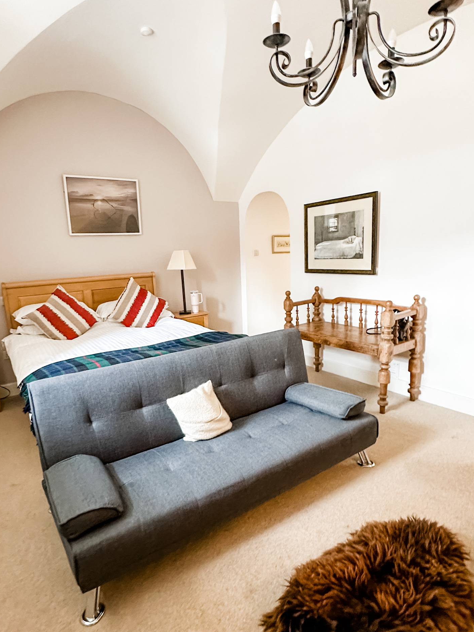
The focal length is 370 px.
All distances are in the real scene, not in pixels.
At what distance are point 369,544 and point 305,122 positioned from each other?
383 centimetres

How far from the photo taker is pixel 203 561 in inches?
63.4

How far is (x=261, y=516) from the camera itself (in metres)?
1.90

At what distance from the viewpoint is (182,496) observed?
152 centimetres

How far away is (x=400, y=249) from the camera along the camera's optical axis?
3359 mm

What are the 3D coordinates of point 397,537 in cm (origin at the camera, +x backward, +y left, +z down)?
(-164, -70, 99)

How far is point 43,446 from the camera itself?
1.64 meters

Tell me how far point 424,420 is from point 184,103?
3.66m

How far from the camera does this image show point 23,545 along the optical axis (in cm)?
170

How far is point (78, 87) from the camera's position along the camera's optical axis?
3704mm

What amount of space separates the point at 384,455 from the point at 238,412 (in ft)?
3.39

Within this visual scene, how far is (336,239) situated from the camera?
3.88 m

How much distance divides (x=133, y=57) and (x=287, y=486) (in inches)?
140

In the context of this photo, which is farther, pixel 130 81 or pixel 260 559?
pixel 130 81

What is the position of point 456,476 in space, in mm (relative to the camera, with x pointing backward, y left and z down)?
(-2215, -1285, 955)

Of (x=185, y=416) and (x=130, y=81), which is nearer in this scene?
(x=185, y=416)

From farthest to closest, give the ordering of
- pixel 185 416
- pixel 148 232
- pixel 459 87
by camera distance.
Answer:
pixel 148 232
pixel 459 87
pixel 185 416

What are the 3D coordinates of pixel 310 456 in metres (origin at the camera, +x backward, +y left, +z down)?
(-1.91, -0.38, 0.74)

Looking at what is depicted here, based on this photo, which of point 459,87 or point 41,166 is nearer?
point 459,87

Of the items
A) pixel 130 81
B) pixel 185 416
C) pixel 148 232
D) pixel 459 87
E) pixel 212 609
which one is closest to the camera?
pixel 212 609

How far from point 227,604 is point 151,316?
2798 mm

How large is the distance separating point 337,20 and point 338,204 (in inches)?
92.2

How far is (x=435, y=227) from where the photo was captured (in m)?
3.10
